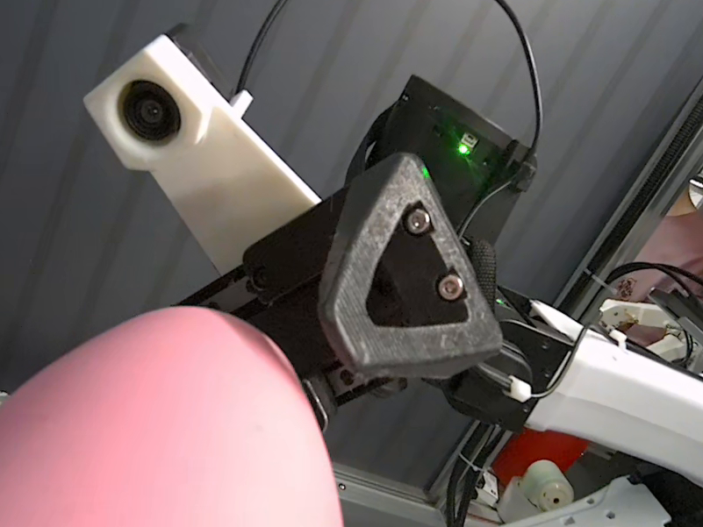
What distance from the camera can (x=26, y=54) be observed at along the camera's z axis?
0.51 metres

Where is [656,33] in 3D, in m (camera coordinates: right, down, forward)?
(0.315, -0.221, 0.614)

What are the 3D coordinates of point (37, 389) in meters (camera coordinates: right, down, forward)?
(-0.046, 0.017, 0.086)

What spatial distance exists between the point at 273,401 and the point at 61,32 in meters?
0.51

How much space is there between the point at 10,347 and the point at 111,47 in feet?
1.02

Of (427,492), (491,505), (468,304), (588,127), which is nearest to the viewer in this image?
(468,304)

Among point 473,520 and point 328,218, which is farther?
point 473,520

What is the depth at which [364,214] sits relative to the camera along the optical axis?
0.519ft

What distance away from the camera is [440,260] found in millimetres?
177

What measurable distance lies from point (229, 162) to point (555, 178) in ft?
1.72

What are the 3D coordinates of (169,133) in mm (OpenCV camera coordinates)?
(-62, -41, 204)

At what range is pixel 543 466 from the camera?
86.7cm

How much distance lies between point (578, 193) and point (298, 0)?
36.5 centimetres

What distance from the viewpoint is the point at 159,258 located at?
60.3 cm

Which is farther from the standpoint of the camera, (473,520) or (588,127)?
(473,520)

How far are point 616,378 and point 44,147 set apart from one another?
0.51 meters

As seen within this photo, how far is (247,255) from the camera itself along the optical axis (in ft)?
0.68

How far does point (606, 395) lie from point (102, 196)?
0.47 meters

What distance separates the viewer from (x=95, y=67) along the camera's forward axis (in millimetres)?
525

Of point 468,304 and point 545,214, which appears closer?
point 468,304

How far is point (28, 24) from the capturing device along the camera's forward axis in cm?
50.2

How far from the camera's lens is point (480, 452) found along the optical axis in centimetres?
77.3

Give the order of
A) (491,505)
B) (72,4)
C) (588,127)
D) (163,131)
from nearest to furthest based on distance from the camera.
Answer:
(163,131)
(72,4)
(588,127)
(491,505)
